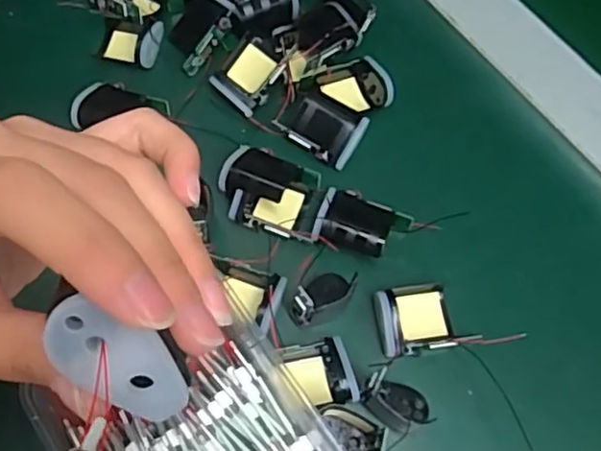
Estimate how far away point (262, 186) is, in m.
0.372
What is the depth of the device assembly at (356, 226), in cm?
37.1
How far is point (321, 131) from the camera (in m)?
0.394
